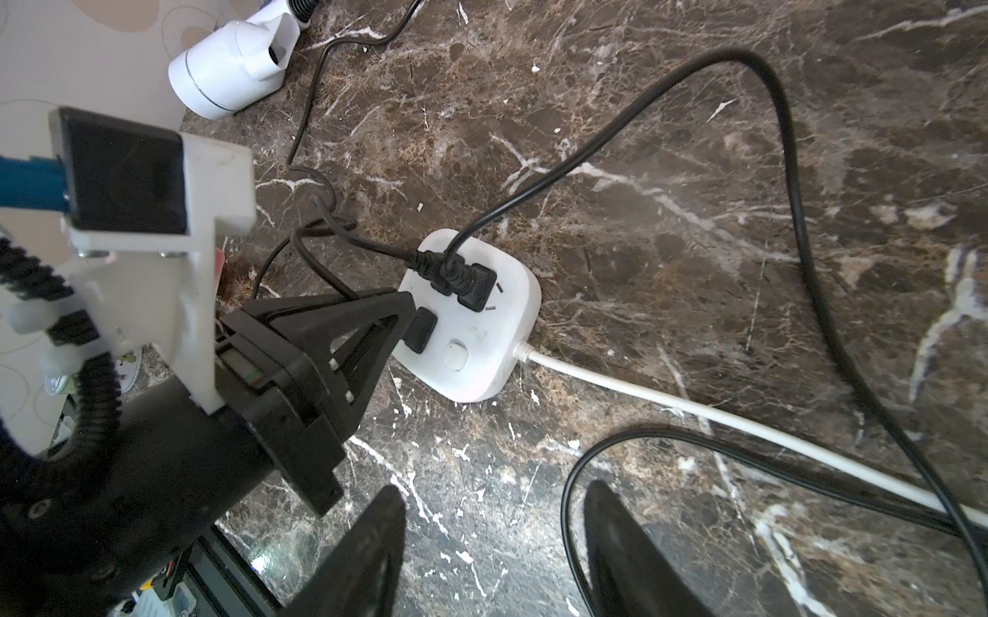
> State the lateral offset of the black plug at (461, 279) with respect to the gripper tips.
2 centimetres left.
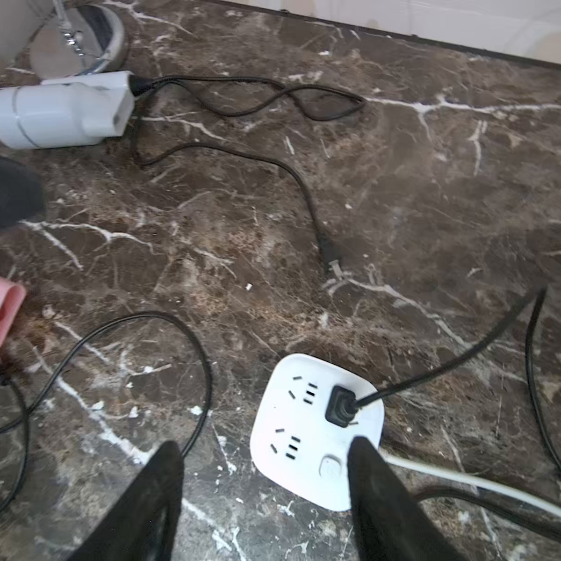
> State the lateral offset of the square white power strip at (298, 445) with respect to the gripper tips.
3 centimetres right.
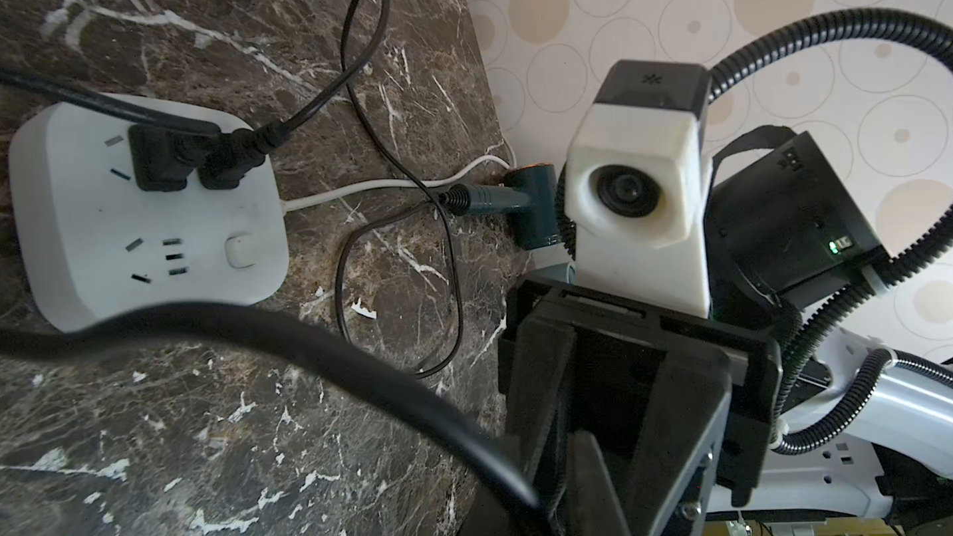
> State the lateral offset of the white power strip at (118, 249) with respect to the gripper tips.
17 centimetres left.
